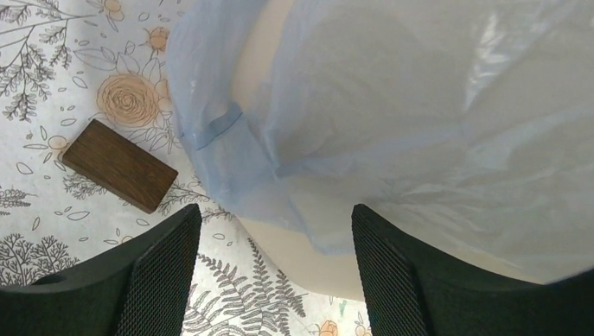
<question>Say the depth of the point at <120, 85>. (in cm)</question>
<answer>about 24.2 cm</answer>
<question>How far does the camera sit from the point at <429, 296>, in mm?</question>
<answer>about 76 mm</answer>
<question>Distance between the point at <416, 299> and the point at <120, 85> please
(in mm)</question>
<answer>about 230 mm</answer>
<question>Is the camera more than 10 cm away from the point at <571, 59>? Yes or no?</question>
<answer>yes</answer>
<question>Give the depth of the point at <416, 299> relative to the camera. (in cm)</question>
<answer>about 8.2 cm</answer>
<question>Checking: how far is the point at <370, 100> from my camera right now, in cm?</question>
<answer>about 15.5 cm</answer>
